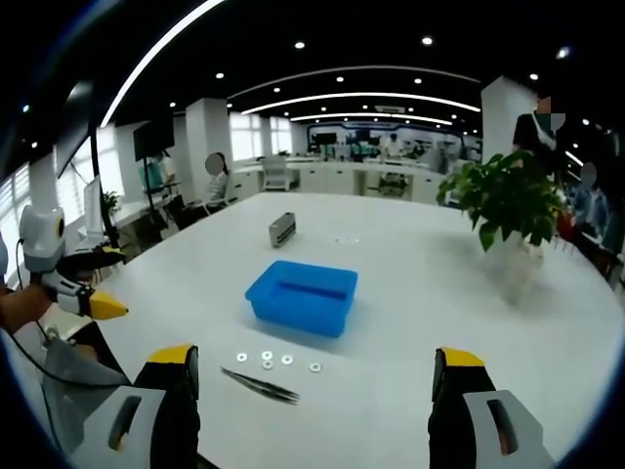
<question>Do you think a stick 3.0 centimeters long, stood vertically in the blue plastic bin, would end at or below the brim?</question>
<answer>Yes.</answer>
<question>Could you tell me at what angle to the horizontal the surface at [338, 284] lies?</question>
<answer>About 82 deg.</answer>
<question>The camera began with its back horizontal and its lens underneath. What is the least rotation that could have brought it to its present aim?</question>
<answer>About 66 deg.</answer>
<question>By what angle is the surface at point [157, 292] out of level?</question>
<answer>About 0 deg.</answer>
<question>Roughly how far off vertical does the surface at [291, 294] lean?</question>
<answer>About 87 deg.</answer>
